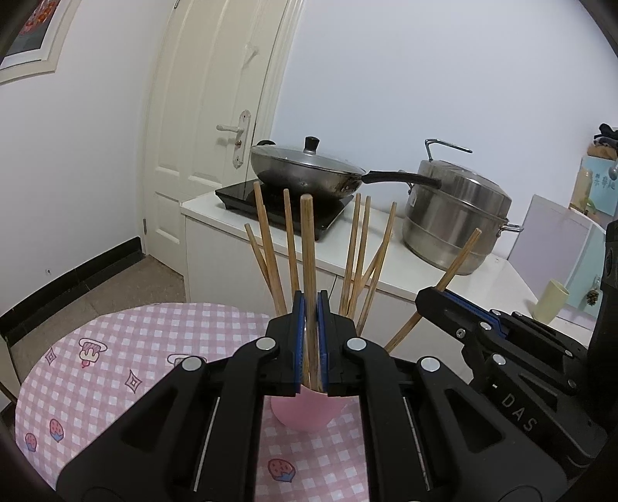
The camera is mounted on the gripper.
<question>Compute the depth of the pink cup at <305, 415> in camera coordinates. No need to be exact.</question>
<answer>around 18 centimeters</answer>
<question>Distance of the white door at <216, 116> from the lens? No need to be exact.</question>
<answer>around 93 centimeters</answer>
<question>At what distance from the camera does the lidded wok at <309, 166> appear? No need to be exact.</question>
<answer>around 49 centimeters</answer>
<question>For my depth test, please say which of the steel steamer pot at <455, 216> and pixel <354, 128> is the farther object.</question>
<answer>pixel <354, 128></answer>
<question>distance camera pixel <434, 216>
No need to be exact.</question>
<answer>around 49 centimeters</answer>
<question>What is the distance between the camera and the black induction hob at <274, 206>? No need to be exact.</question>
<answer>around 52 centimeters</answer>
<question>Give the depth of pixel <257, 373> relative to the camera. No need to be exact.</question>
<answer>around 7 centimeters</answer>
